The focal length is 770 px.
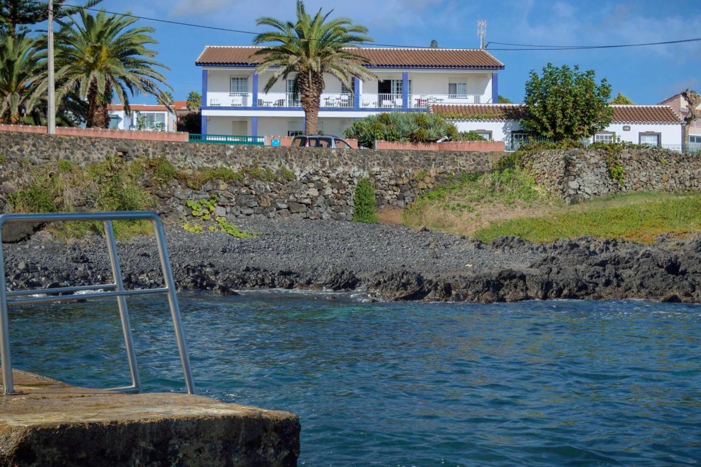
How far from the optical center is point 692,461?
6.58m

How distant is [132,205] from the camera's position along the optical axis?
26735 mm

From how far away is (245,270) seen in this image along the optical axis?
20069mm

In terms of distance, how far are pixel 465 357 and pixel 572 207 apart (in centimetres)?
2049

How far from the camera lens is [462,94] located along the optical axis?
52325mm

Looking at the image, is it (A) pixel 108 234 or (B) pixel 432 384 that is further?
(B) pixel 432 384

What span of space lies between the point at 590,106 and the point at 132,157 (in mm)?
26053

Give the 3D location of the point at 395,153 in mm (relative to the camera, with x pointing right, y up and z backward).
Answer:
(1936, 3417, -32984)

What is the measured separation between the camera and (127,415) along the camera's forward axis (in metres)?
4.33

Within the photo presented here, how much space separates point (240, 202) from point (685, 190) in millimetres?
18381

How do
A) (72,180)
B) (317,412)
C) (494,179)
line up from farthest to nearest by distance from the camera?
(494,179)
(72,180)
(317,412)

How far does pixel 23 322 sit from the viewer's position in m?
13.8

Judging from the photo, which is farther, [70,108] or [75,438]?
[70,108]

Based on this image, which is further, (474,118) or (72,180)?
(474,118)

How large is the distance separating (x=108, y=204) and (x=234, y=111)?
25.2 m

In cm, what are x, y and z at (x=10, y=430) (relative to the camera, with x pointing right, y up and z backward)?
(-167, -97, -387)

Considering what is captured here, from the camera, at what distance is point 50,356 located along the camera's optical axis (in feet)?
35.7

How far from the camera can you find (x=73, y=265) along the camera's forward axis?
19437mm

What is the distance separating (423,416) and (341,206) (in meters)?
23.9

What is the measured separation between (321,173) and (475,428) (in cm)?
2462

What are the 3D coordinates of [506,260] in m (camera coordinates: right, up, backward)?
(4.55, -0.79, -22.45)

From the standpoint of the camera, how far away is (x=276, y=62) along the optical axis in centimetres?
3991

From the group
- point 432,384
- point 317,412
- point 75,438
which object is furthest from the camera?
point 432,384
